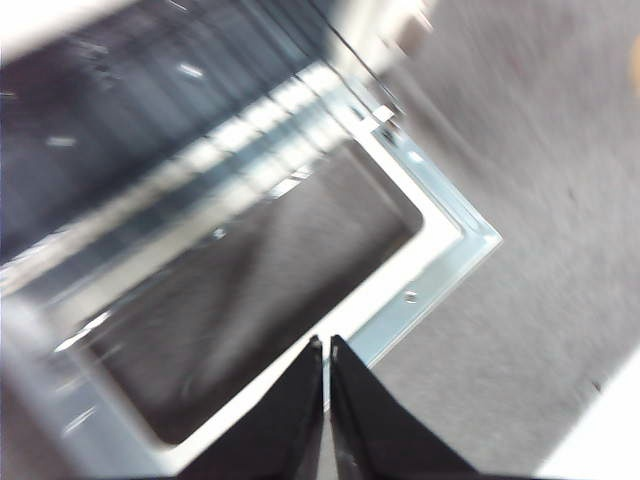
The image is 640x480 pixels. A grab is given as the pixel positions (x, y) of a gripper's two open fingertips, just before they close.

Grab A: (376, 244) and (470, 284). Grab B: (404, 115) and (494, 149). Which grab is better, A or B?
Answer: A

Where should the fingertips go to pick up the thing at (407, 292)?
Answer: [[364, 257], [464, 289]]

